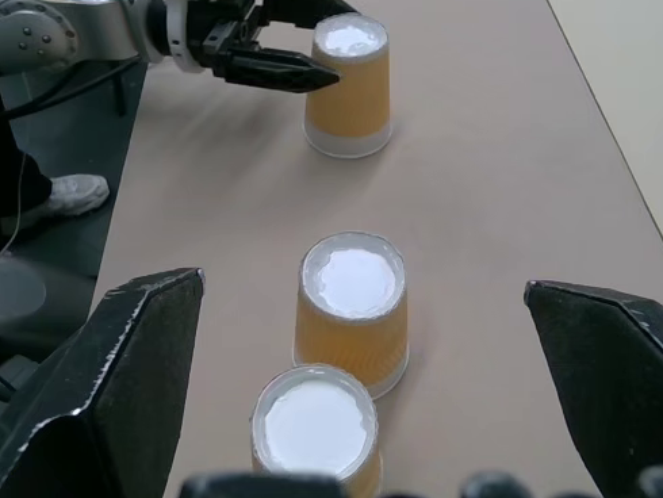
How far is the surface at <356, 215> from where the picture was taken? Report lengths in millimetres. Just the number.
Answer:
369
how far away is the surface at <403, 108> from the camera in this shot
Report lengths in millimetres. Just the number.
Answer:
434
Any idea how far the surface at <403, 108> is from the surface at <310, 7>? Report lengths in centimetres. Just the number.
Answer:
10.6
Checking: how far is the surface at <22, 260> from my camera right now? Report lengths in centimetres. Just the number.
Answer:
48.6
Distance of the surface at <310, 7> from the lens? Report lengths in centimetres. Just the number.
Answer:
39.1
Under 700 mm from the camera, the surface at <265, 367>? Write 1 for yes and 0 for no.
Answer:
1
